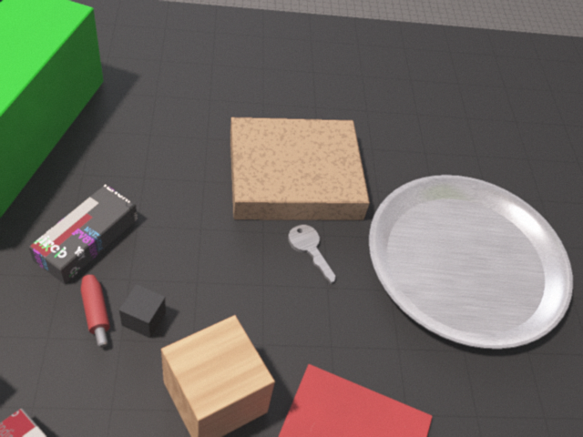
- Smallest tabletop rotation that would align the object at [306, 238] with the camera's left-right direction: 52°
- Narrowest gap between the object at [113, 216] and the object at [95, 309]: 9 millimeters
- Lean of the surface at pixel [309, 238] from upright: 90°
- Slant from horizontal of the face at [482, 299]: 0°
